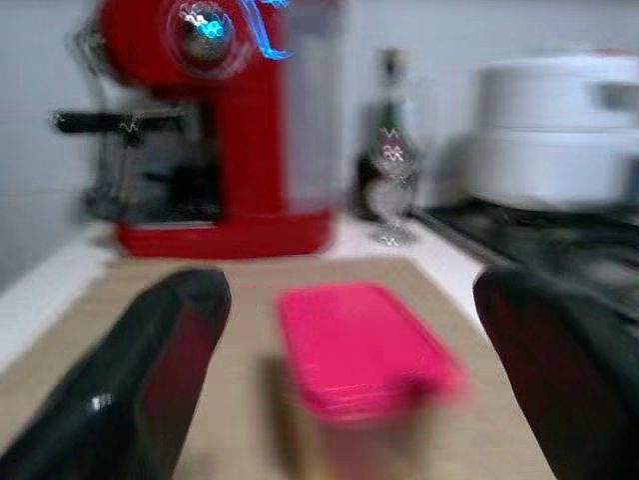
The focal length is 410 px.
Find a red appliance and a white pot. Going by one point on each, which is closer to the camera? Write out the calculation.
Red appliance: at (225, 55), depth ≈ 38.8 cm
White pot: at (529, 170), depth ≈ 48.5 cm
Compare the depths: 38.8 < 48.5
Closer to the camera: red appliance
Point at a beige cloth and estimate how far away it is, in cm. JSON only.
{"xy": [236, 449], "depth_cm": 20.1}
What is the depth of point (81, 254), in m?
0.479
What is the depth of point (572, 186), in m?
0.475
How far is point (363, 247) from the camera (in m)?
0.509
